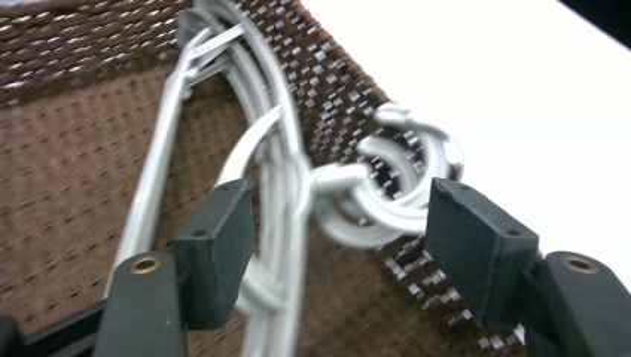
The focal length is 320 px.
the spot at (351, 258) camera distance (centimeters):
24.8
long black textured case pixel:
no long black textured case in view
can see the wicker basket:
yes
